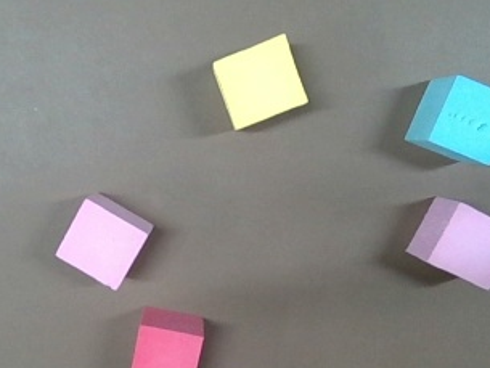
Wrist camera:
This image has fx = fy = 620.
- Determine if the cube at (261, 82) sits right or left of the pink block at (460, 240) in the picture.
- left
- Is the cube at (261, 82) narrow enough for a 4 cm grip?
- no
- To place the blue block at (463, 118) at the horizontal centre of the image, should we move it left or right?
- left
